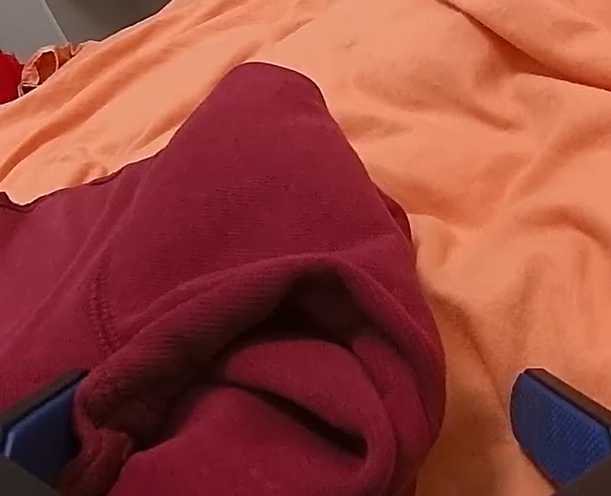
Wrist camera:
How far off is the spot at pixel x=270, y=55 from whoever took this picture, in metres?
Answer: Around 0.425 metres.
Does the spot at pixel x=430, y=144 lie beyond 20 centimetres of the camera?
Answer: yes
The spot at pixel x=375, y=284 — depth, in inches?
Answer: It's 5.8 inches away.
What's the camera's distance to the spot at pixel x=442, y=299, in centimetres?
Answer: Roughly 18.3 centimetres.
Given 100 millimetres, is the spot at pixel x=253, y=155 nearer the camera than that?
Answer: no
